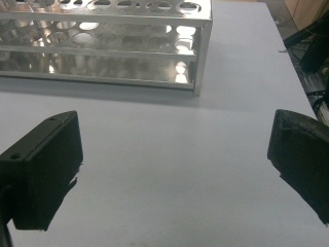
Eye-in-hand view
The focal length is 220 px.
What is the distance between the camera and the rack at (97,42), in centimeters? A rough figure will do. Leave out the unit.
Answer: 18
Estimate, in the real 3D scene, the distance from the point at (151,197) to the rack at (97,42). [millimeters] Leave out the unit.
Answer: 132
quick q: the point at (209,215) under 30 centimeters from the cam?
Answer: yep
